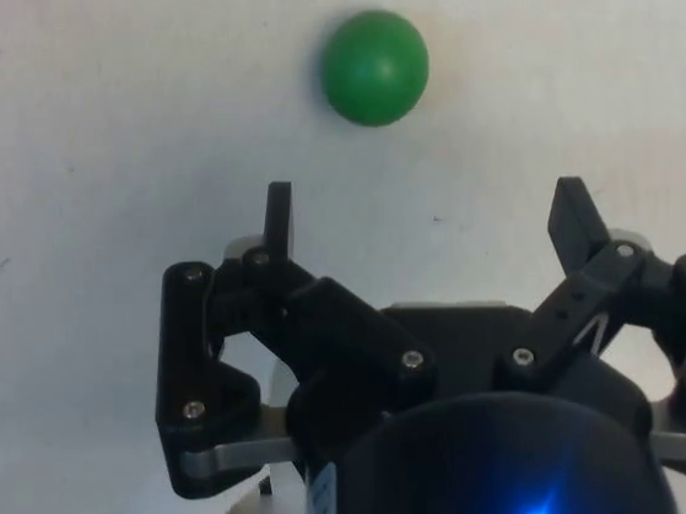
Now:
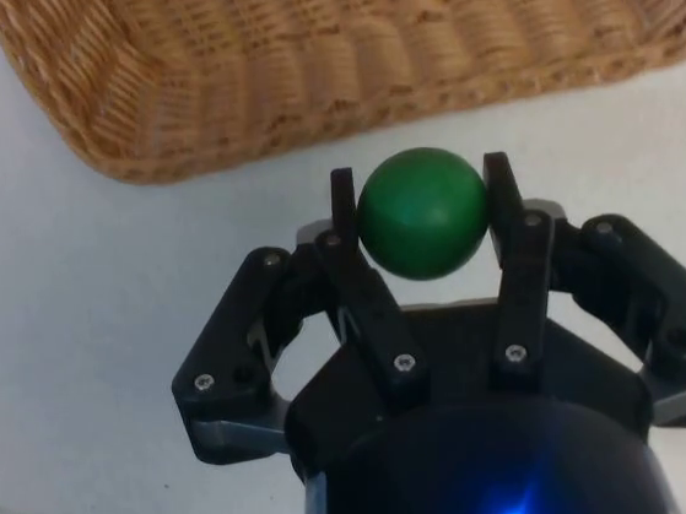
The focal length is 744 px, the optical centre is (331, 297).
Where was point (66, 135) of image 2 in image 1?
out of view
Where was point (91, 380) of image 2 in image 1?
out of view
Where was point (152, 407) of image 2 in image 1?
out of view
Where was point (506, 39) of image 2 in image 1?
out of view
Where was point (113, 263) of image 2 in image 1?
out of view
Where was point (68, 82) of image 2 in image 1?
out of view
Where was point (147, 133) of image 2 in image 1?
out of view
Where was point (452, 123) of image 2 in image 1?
out of view
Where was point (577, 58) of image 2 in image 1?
out of view
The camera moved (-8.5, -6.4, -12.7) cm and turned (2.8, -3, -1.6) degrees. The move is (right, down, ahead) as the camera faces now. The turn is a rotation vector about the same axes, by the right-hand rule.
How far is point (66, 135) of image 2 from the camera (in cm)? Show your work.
In image 1: out of view, so can't triangulate
Depth by eye ≈ 33.9 cm
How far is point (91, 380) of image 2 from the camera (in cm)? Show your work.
In image 1: out of view, so can't triangulate
Depth by eye ≈ 52.5 cm
